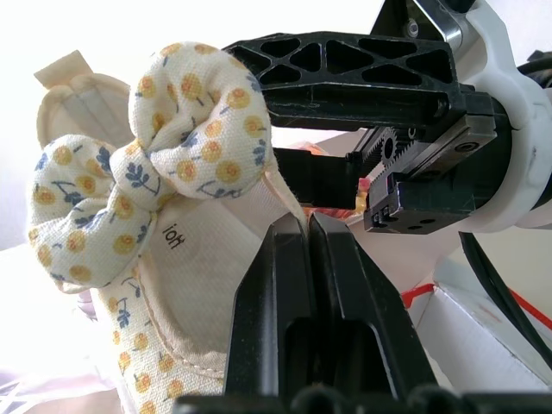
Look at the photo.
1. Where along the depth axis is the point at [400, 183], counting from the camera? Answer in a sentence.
It's roughly 11.1 centimetres from the lens.
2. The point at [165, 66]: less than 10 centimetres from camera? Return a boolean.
true
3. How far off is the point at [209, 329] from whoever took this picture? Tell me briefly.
Around 10.3 centimetres.
